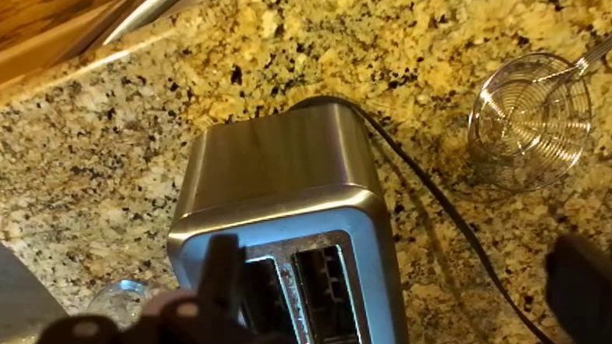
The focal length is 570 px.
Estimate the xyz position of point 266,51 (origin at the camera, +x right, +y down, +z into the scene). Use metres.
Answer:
(-0.041, -0.123, 0.594)

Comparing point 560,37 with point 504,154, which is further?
point 504,154

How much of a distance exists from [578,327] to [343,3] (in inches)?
18.82

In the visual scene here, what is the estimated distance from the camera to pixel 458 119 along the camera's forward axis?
0.64 metres

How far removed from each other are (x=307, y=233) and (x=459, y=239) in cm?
31.4

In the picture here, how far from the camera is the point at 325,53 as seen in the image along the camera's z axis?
0.60 m

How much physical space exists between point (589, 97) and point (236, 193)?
401mm

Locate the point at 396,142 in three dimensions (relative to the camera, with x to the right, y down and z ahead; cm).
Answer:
(10.0, -3.3, 64.6)

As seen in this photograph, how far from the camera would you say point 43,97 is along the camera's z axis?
2.004 feet

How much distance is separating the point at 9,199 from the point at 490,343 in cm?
65.5

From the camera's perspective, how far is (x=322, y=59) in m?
0.60

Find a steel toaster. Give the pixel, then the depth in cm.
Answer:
(279, 154), 53.0 cm

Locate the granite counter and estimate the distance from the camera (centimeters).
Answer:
[99, 140], 63.5 centimeters

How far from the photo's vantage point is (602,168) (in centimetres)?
66.8

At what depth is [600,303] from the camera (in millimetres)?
134

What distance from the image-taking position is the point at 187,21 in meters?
0.58

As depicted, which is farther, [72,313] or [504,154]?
[72,313]

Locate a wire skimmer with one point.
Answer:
(528, 123)

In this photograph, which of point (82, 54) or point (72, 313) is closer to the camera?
point (82, 54)

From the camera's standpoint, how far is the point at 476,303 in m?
0.76
